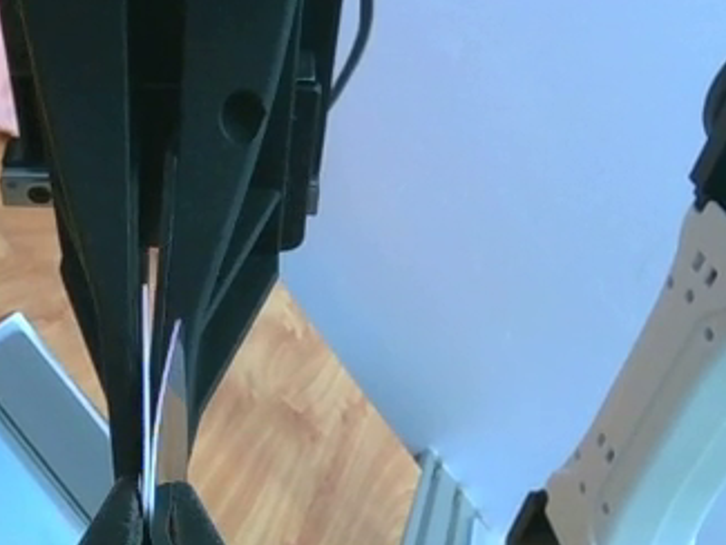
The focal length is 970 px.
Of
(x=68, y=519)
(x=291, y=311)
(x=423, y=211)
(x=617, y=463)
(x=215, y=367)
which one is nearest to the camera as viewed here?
(x=215, y=367)

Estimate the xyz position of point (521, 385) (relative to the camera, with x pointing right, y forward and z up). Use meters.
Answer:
(0.130, 0.859, -0.097)

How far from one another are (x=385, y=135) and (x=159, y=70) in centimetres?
64.7

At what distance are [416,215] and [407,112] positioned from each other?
0.275ft

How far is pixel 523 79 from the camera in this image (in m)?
0.807

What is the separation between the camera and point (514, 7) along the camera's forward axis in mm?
798

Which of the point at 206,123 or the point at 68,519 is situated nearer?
the point at 206,123

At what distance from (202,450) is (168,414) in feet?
1.116

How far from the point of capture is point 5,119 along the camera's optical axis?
52.6 cm

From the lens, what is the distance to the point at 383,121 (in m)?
0.827

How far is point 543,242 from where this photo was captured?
831 mm

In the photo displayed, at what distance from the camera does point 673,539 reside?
487mm

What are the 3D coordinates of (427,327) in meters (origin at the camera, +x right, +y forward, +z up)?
(0.051, 0.857, -0.048)

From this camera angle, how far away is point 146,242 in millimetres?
190

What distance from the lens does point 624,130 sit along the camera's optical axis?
806mm

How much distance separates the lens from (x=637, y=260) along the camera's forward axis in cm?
82.5

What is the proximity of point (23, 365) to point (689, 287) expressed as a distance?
0.920 feet

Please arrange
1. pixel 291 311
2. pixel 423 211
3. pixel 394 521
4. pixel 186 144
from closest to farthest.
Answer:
pixel 186 144, pixel 394 521, pixel 291 311, pixel 423 211

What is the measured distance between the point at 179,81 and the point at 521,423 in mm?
720

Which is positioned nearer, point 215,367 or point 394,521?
point 215,367

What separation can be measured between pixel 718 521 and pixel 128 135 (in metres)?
0.777

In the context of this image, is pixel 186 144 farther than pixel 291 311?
No

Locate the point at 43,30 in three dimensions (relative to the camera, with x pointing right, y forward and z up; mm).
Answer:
(-59, 174, 45)
